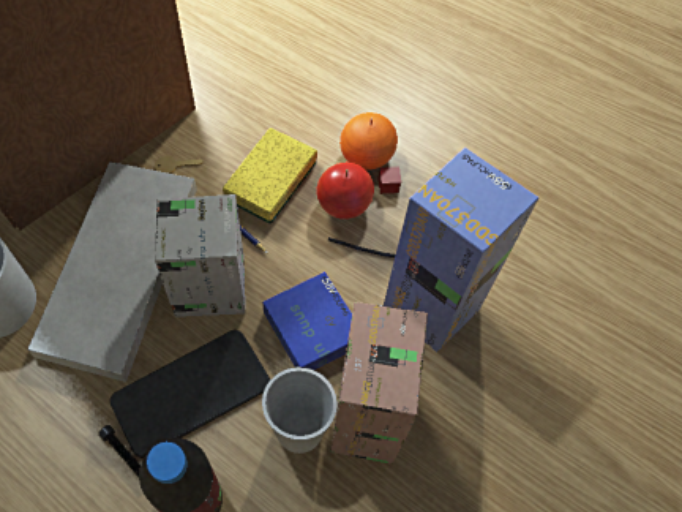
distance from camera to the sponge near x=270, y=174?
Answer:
847 millimetres.
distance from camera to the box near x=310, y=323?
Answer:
756 millimetres.
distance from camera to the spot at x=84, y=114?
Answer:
776 millimetres.
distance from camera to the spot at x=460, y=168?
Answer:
630 millimetres.
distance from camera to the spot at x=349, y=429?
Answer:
639 millimetres.
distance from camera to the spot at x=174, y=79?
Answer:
851 millimetres.
